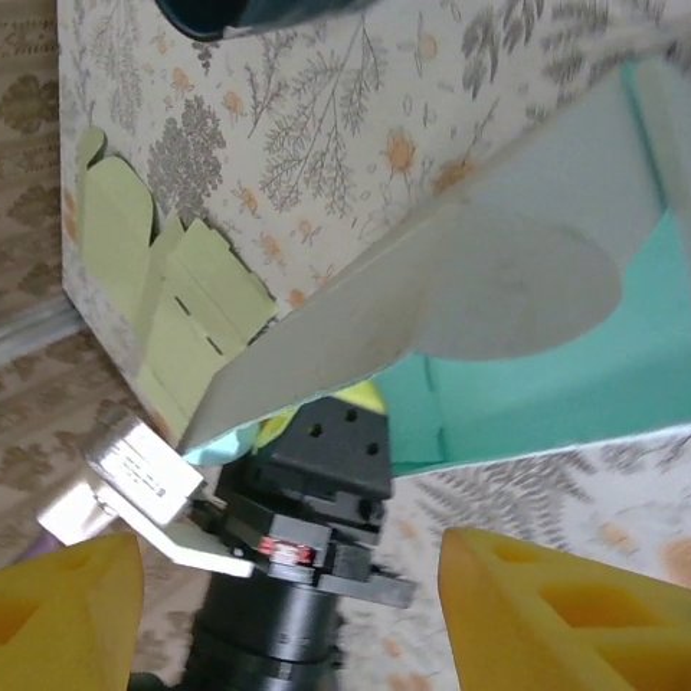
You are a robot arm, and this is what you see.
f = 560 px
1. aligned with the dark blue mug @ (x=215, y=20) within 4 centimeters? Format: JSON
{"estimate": false}
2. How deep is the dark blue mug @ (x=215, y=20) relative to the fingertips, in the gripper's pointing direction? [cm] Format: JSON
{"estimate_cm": 19.0}
